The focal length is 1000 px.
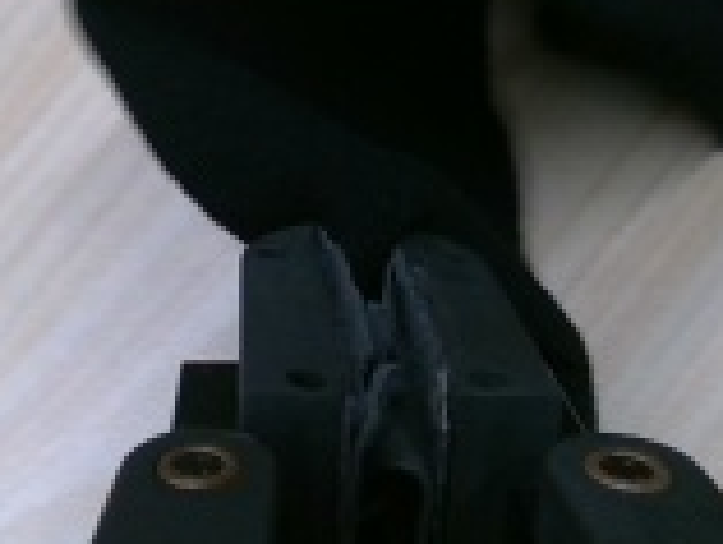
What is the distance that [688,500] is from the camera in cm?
7.1

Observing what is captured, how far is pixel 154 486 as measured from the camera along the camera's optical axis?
0.07 m

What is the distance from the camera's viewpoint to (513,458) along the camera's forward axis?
0.08m

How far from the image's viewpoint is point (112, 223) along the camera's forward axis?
0.597 feet

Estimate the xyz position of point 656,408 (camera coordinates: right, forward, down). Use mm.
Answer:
(45, 158, 21)

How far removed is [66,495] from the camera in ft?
0.55

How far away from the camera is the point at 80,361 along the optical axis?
175mm

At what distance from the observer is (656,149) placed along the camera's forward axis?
0.17m

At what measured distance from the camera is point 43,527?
166 mm

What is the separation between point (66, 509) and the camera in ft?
0.55
